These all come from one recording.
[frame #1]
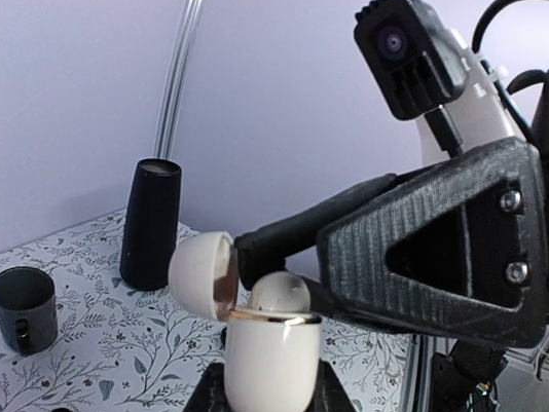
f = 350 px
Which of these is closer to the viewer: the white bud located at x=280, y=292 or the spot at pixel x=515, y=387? That's the white bud located at x=280, y=292.
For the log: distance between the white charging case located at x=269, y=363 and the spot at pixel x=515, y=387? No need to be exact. 73 cm or so.
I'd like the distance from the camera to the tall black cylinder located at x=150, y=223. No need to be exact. Its depth is about 52 cm.
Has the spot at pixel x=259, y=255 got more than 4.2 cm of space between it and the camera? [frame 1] Yes
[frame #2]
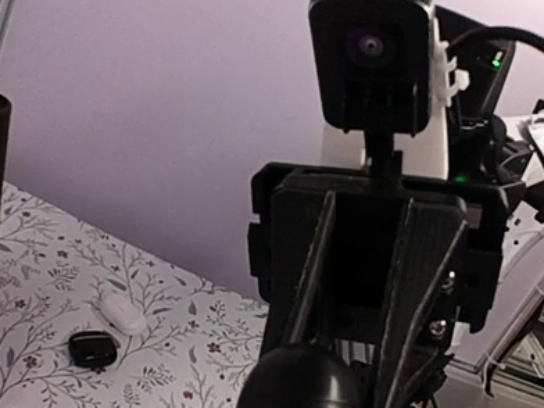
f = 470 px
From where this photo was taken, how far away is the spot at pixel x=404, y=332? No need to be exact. 12 cm from the camera.
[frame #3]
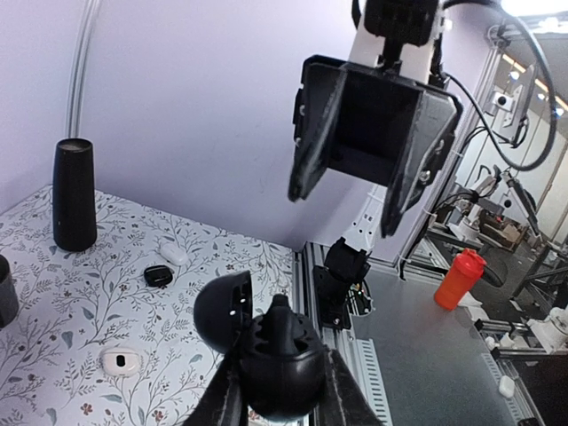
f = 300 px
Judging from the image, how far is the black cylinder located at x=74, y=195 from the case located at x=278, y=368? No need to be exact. My estimate is 55 cm.
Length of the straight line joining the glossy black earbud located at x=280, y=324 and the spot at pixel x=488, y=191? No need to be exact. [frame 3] Around 90 cm.
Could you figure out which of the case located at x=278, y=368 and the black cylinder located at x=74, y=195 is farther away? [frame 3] Probably the black cylinder.
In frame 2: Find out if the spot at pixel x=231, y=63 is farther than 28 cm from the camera Yes
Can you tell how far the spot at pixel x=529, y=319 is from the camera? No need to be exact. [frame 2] I'd estimate 72 cm.
